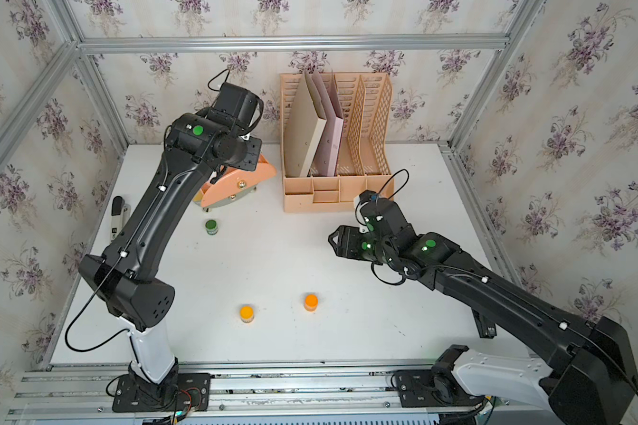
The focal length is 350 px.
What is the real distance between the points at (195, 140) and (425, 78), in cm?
87.8
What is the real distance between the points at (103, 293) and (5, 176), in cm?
44.3
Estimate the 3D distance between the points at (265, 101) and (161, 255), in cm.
77.0
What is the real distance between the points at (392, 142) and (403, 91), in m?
0.203
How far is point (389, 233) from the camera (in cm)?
60.1
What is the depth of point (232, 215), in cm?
102.4
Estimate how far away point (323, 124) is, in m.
0.873
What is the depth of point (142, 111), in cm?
116.8
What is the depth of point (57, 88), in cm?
84.8
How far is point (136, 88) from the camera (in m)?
1.107
